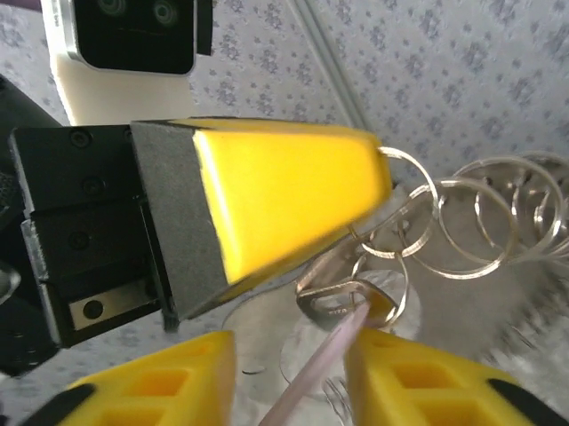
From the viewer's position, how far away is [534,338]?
470 mm

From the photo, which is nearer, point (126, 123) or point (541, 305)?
point (126, 123)

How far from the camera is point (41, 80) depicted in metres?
0.538

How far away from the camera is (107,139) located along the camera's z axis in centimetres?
10.9

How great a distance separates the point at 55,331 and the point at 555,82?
60.6 centimetres

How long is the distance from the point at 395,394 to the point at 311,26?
78.5cm

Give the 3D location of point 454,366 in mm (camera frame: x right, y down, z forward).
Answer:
(34, 30, 69)

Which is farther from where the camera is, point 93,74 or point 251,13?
point 251,13

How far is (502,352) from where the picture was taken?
47.8 centimetres

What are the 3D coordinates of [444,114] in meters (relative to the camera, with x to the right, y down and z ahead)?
(0.299, -0.186, 0.651)

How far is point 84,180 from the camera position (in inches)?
4.12

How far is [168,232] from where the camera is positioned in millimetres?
94

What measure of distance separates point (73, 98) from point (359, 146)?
104 mm

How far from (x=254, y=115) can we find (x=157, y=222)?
66.0cm

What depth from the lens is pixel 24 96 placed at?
0.170 metres

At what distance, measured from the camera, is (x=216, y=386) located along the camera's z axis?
0.075 m

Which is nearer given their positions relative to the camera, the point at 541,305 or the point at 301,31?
the point at 541,305
